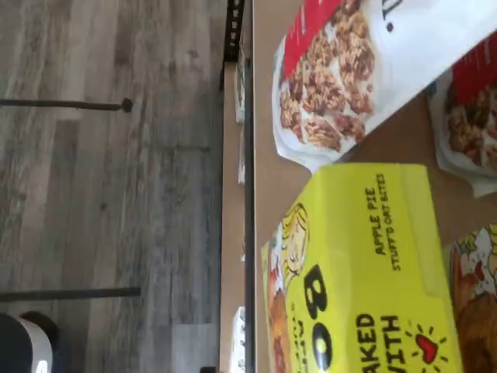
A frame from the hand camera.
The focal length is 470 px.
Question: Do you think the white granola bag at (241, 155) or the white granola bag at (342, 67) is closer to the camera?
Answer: white granola bag at (342, 67)

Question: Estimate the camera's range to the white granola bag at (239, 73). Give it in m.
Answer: 1.037

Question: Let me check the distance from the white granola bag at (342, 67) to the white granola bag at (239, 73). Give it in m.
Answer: 0.798

